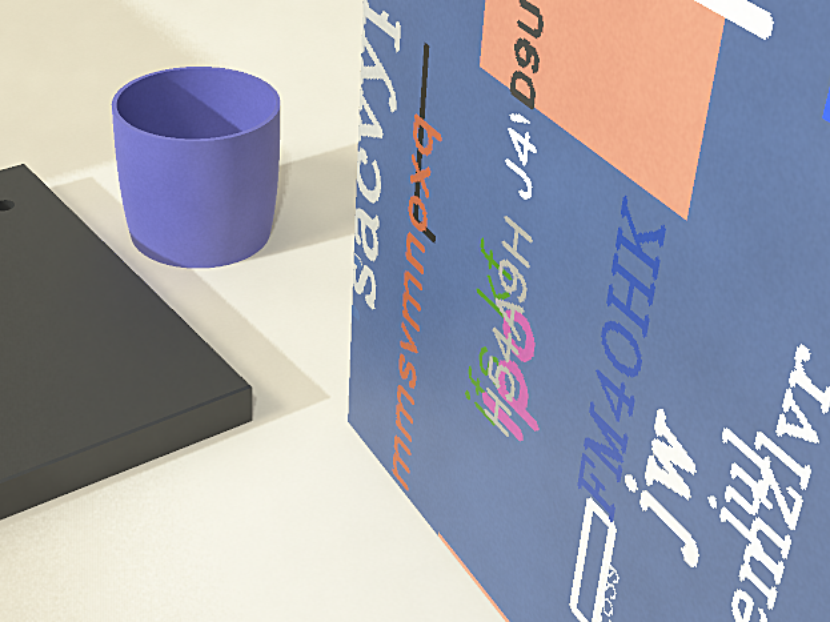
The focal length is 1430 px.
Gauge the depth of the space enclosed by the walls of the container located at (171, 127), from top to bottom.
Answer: 0.028 m
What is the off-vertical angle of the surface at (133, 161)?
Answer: 1°
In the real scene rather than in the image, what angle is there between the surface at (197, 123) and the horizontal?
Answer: 88°
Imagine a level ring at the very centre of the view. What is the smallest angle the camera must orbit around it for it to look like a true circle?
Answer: 56°
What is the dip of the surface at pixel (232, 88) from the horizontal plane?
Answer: 90°
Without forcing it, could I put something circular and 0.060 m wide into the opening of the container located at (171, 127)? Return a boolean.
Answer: False
